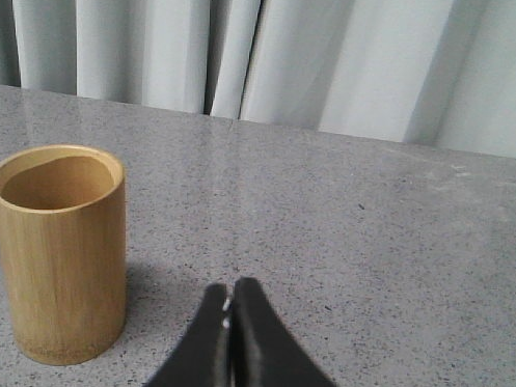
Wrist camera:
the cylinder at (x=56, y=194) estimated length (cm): 15
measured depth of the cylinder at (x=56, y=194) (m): 0.36
